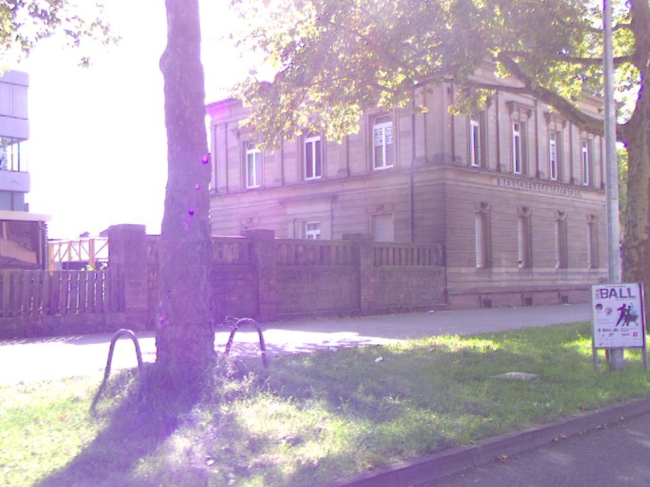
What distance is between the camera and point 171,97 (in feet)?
27.9

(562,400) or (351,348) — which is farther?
(351,348)

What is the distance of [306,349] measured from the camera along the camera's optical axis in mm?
14069

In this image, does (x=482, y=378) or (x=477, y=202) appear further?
(x=477, y=202)

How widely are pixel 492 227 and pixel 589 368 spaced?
21077 mm

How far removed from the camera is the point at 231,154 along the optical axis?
121ft

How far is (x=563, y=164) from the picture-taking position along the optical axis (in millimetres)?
37709

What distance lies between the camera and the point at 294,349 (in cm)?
1365

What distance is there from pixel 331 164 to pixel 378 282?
27.7 ft

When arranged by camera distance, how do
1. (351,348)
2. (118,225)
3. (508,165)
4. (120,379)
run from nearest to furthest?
(120,379) < (351,348) < (118,225) < (508,165)

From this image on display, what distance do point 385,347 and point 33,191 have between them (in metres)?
41.1

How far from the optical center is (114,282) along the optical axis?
17.7m

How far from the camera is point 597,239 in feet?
132

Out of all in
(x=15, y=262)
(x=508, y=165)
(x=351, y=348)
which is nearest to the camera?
(x=351, y=348)

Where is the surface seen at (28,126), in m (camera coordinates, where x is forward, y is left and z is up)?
(52.49, 21.29, 8.26)

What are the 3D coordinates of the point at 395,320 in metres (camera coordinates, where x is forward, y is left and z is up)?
(22.34, -1.90, -2.10)

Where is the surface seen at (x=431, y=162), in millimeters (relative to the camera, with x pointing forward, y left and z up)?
(29731, -3773, 2878)

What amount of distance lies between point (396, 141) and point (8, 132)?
3246 centimetres

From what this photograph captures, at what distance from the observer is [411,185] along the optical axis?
3045 centimetres

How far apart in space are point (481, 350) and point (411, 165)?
56.7ft

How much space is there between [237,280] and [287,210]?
1360cm

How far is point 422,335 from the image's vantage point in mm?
17204

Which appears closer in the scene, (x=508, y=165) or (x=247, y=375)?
(x=247, y=375)
